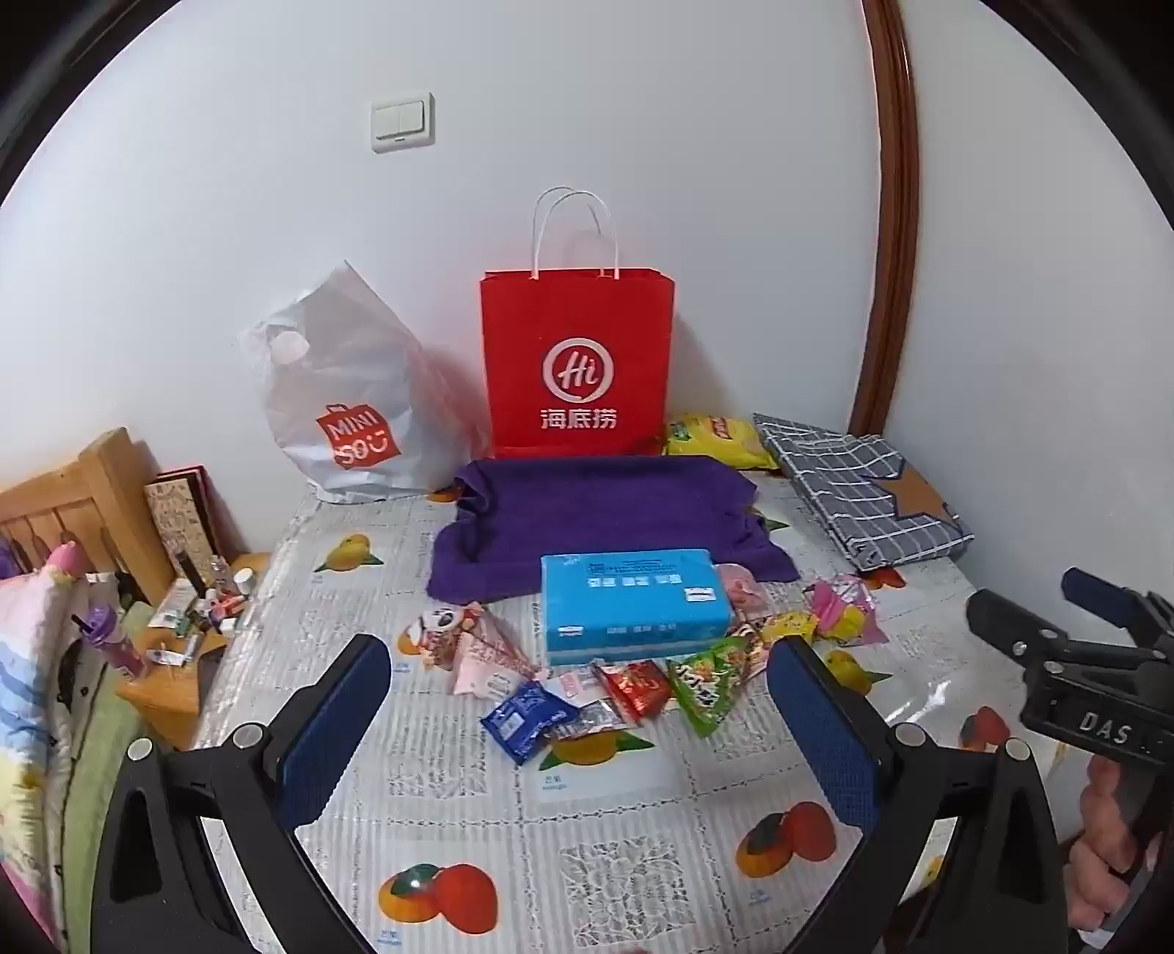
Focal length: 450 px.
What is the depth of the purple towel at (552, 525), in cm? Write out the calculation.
Physical size ≈ 34.5 cm
Edges: (438, 534), (750, 512)
Apparent size = √((750 − 438)² + (534 − 512)²) = 313 px
Depth = focal length × physical size ÷ apparent size = 450 × 34.5 ÷ 313 = 49.6 cm
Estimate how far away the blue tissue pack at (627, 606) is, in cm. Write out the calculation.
Physical size ≈ 15.2 cm
Edges: (543, 610), (727, 602)
Apparent size = √((727 − 543)² + (610 − 602)²) = 184 px
Depth = focal length × physical size ÷ apparent size = 450 × 15.2 ÷ 184 = 37.2 cm
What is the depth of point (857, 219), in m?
0.546
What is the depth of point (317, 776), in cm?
6.5
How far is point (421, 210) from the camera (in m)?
0.490
